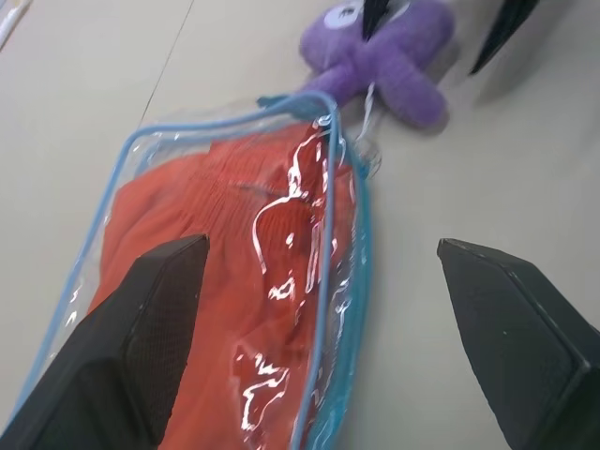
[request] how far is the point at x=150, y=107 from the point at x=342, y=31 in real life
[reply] about 0.237 m
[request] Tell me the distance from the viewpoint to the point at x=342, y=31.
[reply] about 0.242 m
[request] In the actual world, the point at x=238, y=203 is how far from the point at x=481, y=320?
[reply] about 0.162 m
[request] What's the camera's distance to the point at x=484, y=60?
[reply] about 0.212 m
